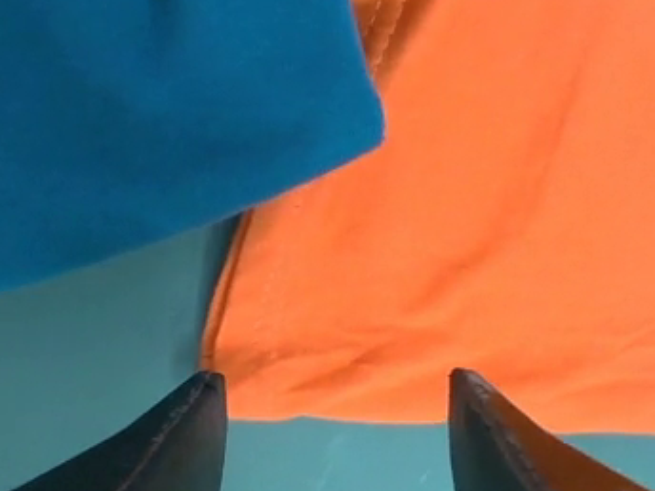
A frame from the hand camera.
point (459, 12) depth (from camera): 7.4 in
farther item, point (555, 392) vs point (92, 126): point (555, 392)
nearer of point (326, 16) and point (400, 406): point (326, 16)
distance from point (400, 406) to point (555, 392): 2.1 in
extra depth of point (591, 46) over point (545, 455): 4.1 in
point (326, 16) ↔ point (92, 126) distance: 1.9 in
